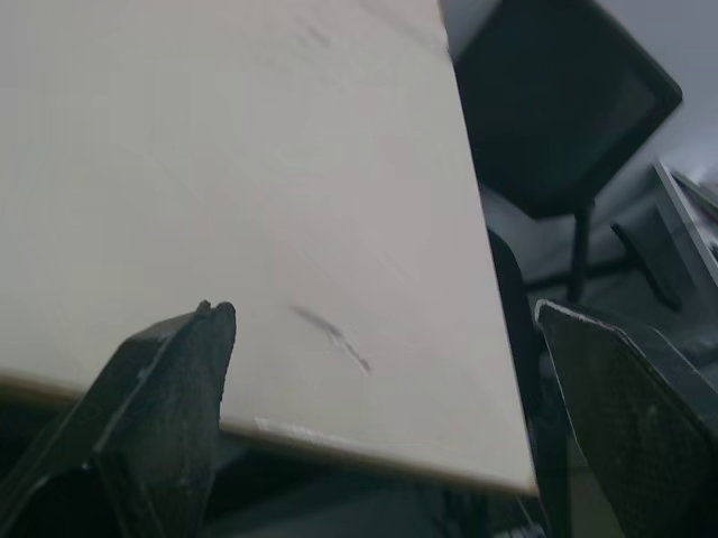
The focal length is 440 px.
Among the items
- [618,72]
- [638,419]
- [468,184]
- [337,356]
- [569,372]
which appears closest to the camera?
[638,419]

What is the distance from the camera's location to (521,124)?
0.825 meters

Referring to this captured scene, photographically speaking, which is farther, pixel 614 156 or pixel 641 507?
pixel 614 156

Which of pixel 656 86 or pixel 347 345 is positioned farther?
pixel 656 86

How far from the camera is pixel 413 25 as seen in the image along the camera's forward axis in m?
0.440

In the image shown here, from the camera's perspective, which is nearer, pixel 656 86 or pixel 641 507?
pixel 641 507

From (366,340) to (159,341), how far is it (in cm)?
11.6

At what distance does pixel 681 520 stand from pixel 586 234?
1055mm

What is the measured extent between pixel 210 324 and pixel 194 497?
30 mm

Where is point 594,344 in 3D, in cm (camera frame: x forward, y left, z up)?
(8.0, -4.2, -1.4)

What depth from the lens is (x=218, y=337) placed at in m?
0.090

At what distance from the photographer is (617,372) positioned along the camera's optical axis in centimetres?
7.3

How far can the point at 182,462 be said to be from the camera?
0.068 meters

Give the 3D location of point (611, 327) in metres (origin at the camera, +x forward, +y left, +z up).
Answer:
(0.074, -0.042, -0.010)

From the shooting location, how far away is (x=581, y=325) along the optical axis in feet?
0.274

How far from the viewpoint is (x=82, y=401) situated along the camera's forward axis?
60 mm

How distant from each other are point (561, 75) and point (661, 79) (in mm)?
181

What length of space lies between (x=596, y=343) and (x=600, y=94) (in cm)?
88.8

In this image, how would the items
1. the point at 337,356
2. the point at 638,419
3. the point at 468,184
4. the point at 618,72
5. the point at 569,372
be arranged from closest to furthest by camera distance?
the point at 638,419 < the point at 569,372 < the point at 337,356 < the point at 468,184 < the point at 618,72

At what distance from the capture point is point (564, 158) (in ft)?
2.880

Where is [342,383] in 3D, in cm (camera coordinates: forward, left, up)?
(16.2, 0.7, -4.2)

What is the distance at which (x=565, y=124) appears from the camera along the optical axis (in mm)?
830

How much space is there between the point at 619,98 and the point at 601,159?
0.122m
